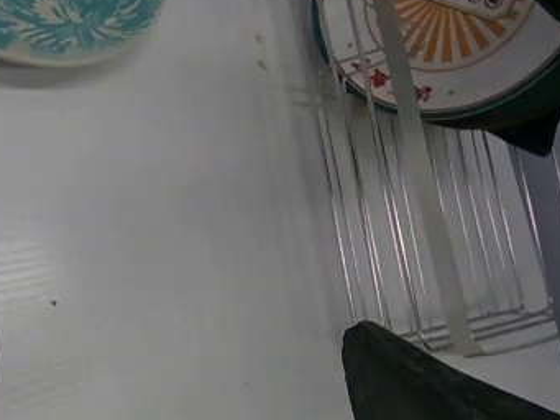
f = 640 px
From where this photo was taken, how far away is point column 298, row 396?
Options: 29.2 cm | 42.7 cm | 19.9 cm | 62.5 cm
42.7 cm
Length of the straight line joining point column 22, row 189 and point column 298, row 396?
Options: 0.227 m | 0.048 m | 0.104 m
0.227 m
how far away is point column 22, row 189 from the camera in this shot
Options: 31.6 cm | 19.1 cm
31.6 cm
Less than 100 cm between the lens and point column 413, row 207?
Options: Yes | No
Yes
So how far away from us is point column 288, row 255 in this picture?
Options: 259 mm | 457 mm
457 mm
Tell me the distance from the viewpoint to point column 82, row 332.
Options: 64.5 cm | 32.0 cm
32.0 cm
